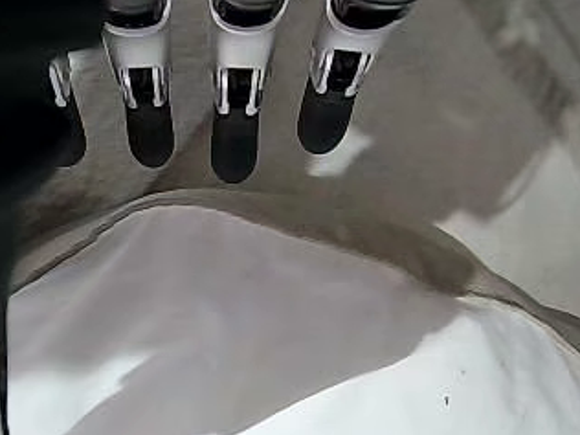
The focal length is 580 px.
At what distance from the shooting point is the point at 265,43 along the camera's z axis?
0.550 ft

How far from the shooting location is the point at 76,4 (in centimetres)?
6.1

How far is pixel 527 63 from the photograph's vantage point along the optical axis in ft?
1.644

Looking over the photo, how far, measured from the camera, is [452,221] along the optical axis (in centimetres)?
48.0

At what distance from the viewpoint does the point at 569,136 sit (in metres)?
0.534

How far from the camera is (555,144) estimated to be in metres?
0.527

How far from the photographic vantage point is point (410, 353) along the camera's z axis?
27.5cm

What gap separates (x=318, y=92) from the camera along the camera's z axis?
18.3cm

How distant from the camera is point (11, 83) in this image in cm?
5.7
